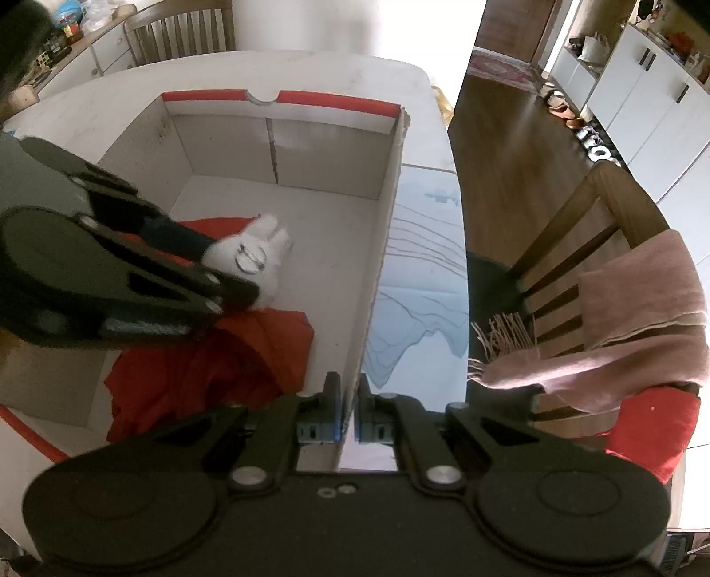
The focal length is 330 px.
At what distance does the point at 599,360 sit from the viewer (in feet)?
1.17

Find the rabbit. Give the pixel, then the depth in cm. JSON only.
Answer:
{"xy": [255, 260], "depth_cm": 18.2}

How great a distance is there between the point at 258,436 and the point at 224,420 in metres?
0.01

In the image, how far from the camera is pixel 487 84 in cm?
177.6

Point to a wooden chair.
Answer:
(573, 235)

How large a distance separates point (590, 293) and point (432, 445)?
1.672ft

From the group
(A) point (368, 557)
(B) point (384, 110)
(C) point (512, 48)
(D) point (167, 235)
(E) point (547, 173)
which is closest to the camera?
(A) point (368, 557)

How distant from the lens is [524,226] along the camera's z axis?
126.1 centimetres

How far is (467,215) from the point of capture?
1.26 meters

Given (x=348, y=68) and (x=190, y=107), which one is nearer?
(x=190, y=107)

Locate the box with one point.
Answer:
(382, 229)

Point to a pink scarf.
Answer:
[635, 320]

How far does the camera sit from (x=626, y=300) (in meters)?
0.34

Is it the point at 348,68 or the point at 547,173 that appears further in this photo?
the point at 547,173

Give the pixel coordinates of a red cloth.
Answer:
[652,426]

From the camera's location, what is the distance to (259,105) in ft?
0.71

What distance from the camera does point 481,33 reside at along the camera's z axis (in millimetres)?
1888

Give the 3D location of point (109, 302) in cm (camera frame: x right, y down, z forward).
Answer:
(-6.6, 0.0, 7.3)

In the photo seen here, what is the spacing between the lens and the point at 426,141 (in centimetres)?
34.3

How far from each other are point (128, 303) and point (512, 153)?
184.6cm

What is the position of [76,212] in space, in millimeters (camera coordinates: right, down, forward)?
(-101, -34, 88)

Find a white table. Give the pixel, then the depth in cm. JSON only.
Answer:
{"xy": [311, 71], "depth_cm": 40.3}

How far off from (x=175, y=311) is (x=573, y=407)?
551mm
